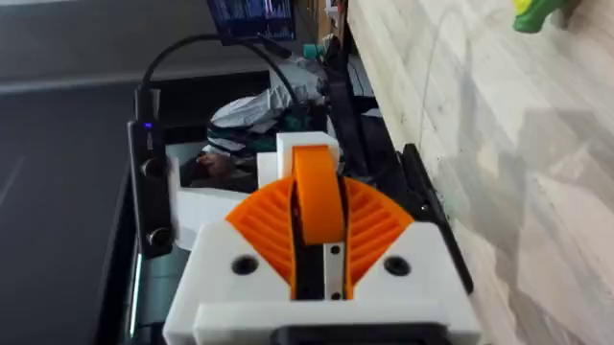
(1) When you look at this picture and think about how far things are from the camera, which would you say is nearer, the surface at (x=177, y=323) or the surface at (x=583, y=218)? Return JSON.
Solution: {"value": "surface at (x=177, y=323)"}
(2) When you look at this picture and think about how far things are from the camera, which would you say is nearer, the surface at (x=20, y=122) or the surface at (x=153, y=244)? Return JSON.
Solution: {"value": "surface at (x=153, y=244)"}
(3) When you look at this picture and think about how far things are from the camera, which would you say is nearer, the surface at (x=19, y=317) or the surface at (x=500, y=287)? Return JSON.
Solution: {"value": "surface at (x=500, y=287)"}
